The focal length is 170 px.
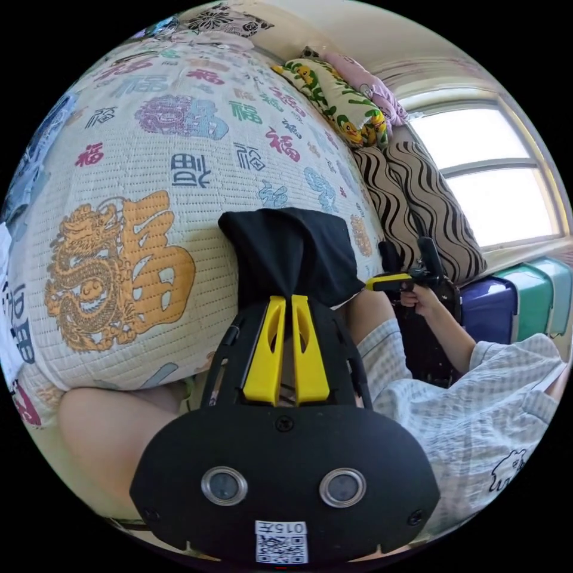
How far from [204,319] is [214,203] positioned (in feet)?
0.559

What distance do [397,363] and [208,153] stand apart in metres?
0.629

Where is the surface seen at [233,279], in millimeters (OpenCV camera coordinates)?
(-80, -20, 234)

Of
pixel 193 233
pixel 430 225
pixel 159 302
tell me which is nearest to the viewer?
pixel 159 302

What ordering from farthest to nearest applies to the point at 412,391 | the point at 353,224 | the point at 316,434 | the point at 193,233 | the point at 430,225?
the point at 430,225 → the point at 353,224 → the point at 412,391 → the point at 193,233 → the point at 316,434

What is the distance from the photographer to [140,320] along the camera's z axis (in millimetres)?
142

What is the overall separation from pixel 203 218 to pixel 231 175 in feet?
0.350

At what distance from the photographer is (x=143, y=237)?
15.1 cm

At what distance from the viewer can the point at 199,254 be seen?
7.95 inches

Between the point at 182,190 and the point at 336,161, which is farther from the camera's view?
the point at 336,161

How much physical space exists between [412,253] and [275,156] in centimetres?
98.6

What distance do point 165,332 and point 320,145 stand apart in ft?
2.607

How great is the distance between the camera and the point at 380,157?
83.9cm

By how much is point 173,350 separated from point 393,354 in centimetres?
48.2

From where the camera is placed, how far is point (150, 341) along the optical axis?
14.9 cm

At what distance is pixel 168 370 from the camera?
0.559 ft

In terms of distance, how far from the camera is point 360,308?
52.4 centimetres

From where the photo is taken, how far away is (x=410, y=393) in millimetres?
236

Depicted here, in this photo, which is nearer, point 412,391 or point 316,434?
point 316,434

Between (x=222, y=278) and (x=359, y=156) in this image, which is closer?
(x=222, y=278)

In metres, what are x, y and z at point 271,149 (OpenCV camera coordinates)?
(-0.040, -0.347, 0.319)

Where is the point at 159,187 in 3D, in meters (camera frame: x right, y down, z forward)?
(-0.177, -0.145, 0.161)

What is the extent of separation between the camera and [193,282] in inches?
7.60
